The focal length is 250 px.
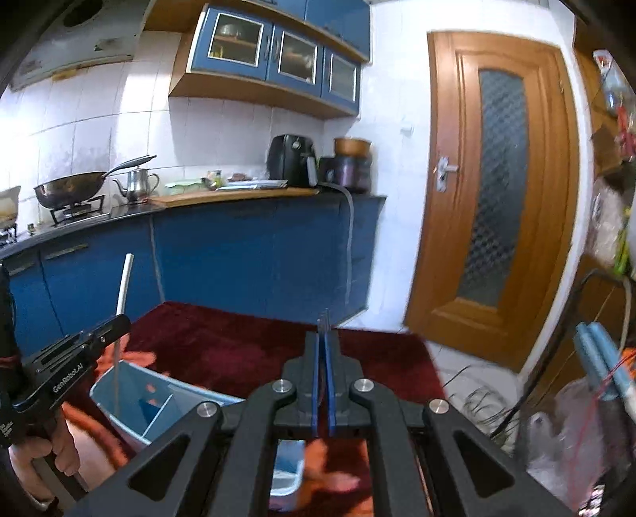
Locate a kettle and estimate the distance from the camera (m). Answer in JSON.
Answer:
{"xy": [137, 183], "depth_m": 0.773}

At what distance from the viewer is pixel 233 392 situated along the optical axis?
0.284 metres

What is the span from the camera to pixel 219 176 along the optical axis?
3.485 ft

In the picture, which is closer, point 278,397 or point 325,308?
point 278,397

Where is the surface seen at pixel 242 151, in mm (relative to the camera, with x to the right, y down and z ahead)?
(-423, -687, 1176)

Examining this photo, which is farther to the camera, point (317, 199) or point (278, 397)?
point (317, 199)

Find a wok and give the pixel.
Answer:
(69, 189)

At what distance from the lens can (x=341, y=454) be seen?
0.214m

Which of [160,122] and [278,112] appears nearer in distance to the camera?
[160,122]

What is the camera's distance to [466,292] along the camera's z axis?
114.7 cm

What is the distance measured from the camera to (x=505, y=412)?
767 millimetres

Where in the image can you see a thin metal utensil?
[323, 318]

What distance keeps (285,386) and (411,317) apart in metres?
1.454

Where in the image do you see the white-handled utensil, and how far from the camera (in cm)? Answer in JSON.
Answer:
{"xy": [124, 284], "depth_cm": 18.6}

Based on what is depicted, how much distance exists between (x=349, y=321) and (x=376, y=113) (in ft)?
4.464

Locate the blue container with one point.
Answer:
[119, 402]

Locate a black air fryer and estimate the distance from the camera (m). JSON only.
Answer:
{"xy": [290, 159], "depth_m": 1.078}

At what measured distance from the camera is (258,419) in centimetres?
5.9

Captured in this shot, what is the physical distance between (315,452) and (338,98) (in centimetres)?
154.8

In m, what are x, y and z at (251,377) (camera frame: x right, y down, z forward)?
(-0.096, 0.143, 0.316)

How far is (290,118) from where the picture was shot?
1.310m

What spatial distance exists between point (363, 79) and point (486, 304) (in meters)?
1.579

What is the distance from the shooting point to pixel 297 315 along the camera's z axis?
1176mm
